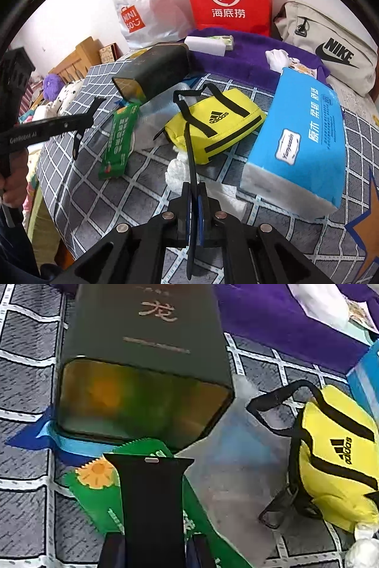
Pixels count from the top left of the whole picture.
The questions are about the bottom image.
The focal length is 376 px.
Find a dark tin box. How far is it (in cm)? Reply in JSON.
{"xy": [143, 343], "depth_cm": 16.0}
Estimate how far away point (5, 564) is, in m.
0.15
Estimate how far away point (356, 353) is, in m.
0.29
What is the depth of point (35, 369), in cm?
21.0
